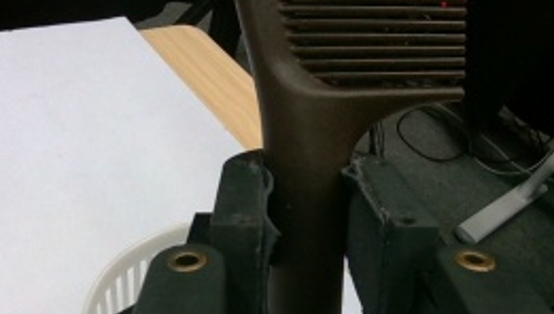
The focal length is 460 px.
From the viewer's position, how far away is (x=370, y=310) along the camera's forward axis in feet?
0.26

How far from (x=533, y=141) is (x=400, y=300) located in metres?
1.82

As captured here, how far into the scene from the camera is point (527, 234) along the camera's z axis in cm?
140.3

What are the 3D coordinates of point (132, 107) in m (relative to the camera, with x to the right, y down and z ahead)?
(-0.129, -0.044, 0.409)

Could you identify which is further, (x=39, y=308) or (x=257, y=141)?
(x=257, y=141)

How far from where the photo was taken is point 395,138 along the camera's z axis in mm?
1587

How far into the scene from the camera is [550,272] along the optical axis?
51.69 inches

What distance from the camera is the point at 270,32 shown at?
90mm

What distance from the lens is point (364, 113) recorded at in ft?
0.30

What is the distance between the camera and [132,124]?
0.39 meters

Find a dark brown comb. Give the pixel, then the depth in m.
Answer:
(349, 13), 0.090 m

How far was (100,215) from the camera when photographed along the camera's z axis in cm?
32.1

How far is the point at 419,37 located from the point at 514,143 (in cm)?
182.6

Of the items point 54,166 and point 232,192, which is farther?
point 54,166

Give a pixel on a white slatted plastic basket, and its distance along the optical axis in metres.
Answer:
(124, 281), 0.208 metres

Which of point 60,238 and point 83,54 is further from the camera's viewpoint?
point 83,54

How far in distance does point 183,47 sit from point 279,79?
0.45m

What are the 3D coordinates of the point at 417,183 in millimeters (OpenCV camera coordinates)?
(437, 83, 1455)

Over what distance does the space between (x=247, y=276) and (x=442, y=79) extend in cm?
5.6
